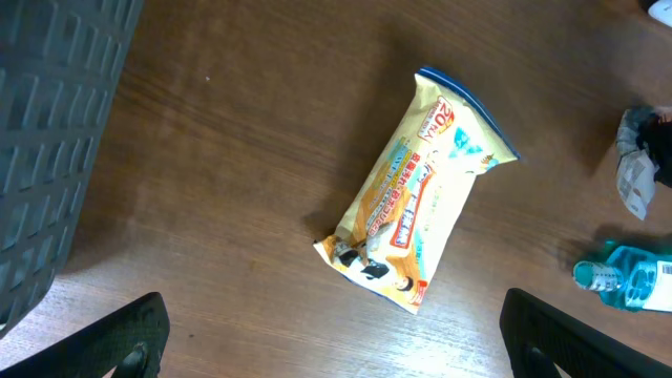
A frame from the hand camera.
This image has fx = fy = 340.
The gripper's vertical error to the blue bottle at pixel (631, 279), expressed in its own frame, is 17.8 cm down.
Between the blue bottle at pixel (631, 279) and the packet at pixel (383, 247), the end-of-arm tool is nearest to the packet.
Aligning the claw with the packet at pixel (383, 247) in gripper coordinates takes 4.0 cm right and 10.3 cm down.
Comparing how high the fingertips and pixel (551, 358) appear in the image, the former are higher.
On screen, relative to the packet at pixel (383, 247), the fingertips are lower.
